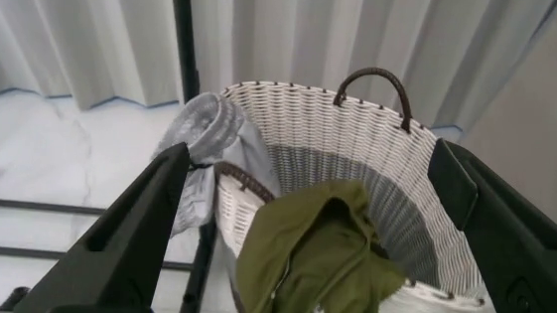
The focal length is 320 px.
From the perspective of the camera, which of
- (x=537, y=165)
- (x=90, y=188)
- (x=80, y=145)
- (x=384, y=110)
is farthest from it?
(x=80, y=145)

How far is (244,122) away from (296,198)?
133 millimetres

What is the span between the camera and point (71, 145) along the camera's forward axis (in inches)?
43.70

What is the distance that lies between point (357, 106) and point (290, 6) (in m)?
0.63

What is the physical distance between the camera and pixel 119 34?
1.13 m

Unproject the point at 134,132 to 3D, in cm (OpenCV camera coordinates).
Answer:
(-53.0, -8.7, 118.6)

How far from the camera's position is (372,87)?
1230mm

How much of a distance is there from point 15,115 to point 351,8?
1276 millimetres

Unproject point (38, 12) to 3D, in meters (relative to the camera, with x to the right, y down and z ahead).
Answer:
(-0.823, -0.493, 1.105)

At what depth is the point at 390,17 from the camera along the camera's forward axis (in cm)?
105.3

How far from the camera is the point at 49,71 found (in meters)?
1.24

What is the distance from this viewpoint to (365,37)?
1086 mm

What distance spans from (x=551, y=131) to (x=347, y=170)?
1.996 feet

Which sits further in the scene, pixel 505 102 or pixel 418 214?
pixel 505 102

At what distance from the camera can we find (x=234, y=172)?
36.1cm

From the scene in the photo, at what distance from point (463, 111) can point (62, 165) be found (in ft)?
4.96

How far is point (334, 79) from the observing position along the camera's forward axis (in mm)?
1231

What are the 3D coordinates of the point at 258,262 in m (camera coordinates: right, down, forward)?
(-0.021, 0.111, 0.333)

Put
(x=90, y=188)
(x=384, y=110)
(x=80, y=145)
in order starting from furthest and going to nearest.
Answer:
(x=80, y=145), (x=90, y=188), (x=384, y=110)

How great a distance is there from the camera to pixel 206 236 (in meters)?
0.84

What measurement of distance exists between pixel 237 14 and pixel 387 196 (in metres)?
0.76

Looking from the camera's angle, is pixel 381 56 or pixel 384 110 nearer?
pixel 384 110
